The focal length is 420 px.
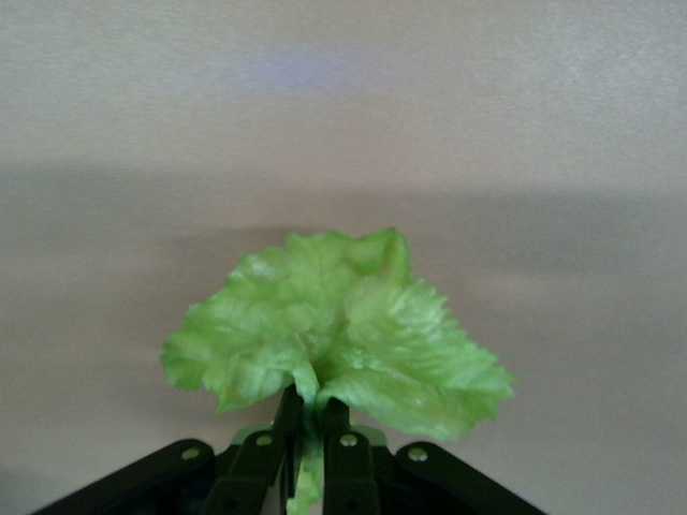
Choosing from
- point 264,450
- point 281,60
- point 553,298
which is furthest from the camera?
point 553,298

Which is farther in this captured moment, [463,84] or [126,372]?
[126,372]

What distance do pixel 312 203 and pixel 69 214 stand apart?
88mm

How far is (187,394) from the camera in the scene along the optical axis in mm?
171

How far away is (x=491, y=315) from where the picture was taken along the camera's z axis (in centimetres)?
16.4

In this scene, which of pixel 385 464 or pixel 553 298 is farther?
pixel 553 298

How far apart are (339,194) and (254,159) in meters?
0.032

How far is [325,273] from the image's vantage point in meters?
0.139

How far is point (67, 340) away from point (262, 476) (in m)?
0.112

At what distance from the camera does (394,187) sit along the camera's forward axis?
0.149 meters

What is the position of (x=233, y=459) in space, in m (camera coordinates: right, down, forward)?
(-0.030, 0.053, 0.110)

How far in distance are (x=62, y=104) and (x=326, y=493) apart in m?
0.146

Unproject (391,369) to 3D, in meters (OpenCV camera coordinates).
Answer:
(0.015, 0.037, 0.138)

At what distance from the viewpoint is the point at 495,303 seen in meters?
0.162

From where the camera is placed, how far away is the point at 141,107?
0.139 m

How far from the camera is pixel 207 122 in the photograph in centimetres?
14.1

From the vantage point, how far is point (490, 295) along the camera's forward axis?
0.161 meters

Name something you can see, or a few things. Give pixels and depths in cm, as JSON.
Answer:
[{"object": "ruffled green lettuce leaf", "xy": [338, 338], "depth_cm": 13.8}]
